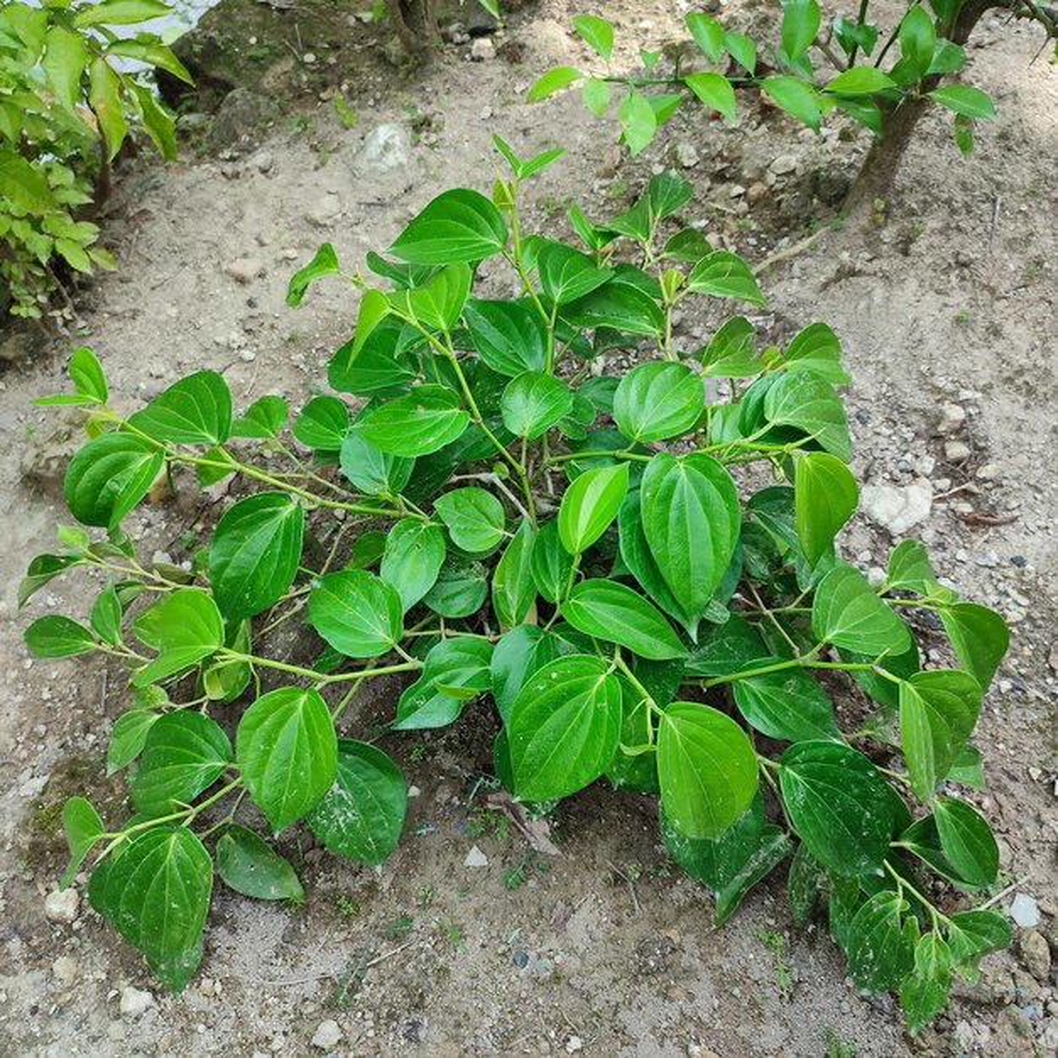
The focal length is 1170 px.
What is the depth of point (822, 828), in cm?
71.7
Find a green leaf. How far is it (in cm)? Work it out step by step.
Position in the image: (690, 526)
Edge pixels: (685, 457), (698, 619)
Size in pixels = sqrt((698 - 685)^2 + (619 - 457)^2) = 163 px
Actual size ≈ 9.9 cm
Distance from the camera = focal length * actual size / size in pixels = 1170 * 9.9 / 163 = 71.1 cm
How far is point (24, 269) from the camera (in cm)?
116.6
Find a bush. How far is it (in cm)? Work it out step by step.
Position in the image: (534, 594)
Edge pixels: (75, 512), (987, 675)
Size in pixels = sqrt((987 - 75)^2 + (675 - 512)^2) = 926 px
Actual size ≈ 61.2 cm
Distance from the camera = focal length * actual size / size in pixels = 1170 * 61.2 / 926 = 77.3 cm
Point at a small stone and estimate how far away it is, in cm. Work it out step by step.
Position in the image: (898, 506)
Edge pixels: (864, 507), (932, 504)
Size in pixels = sqrt((932 - 864)^2 + (507 - 504)^2) = 68 px
Actual size ≈ 5.6 cm
Distance from the camera = focal length * actual size / size in pixels = 1170 * 5.6 / 68 = 96.4 cm
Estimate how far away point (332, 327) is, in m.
1.214
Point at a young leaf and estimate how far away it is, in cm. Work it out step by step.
Position in the image: (163, 899)
Edge pixels: (156, 827), (173, 991)
Size in pixels = sqrt((173 - 156)^2 + (991 - 827)^2) = 165 px
Actual size ≈ 10.6 cm
Distance from the camera = focal length * actual size / size in pixels = 1170 * 10.6 / 165 = 75.2 cm
